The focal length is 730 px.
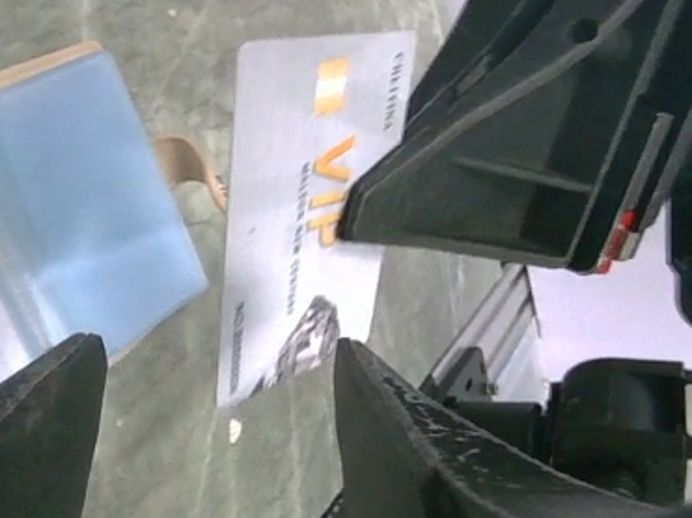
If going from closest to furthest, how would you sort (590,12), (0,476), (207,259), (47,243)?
(0,476), (590,12), (47,243), (207,259)

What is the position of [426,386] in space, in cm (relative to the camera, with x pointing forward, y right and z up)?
(50.2, 5.2, -8.6)

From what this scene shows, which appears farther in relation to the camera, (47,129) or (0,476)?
(47,129)

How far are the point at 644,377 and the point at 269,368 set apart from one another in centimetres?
31.5

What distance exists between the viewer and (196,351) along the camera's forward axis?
11.62 inches

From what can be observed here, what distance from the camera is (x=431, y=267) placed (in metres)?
0.537

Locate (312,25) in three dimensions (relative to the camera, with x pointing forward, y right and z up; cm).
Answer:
(41.9, -2.0, 13.3)

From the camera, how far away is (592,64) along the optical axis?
0.210 m

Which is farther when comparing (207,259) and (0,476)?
(207,259)

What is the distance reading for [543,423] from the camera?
45.6 cm

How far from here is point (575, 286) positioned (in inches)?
28.86

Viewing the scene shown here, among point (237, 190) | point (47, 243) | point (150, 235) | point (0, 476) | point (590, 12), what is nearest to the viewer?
point (0, 476)

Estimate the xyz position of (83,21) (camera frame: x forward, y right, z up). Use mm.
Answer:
(259, -97, 88)

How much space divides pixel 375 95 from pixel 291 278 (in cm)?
4.6

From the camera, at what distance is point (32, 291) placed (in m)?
0.218

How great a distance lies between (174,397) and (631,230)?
171 millimetres

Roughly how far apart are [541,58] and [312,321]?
0.291 feet

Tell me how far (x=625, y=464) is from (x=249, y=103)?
0.341m

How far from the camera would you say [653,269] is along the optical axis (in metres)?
0.697

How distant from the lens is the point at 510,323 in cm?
68.7

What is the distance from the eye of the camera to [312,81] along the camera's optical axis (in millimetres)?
153

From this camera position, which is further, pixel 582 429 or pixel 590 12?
pixel 582 429

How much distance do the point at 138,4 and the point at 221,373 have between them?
0.607ft
